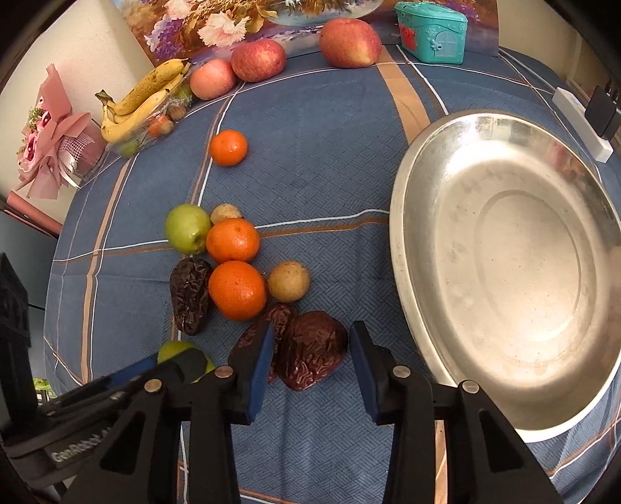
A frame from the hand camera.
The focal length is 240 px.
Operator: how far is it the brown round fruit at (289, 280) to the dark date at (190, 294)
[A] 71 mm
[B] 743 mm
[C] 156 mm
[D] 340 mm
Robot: [A] 71 mm
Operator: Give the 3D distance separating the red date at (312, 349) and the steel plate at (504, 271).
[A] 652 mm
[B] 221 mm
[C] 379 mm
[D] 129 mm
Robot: [D] 129 mm
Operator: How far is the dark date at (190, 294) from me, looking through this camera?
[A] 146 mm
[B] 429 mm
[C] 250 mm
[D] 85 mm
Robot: [A] 146 mm
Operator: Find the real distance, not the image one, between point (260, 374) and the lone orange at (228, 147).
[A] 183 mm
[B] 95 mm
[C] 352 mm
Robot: [A] 183 mm
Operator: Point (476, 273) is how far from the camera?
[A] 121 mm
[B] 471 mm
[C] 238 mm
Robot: [A] 121 mm
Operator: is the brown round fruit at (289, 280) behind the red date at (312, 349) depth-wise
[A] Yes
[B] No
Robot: [A] Yes
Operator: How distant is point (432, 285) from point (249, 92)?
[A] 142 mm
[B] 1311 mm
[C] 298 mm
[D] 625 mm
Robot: [C] 298 mm
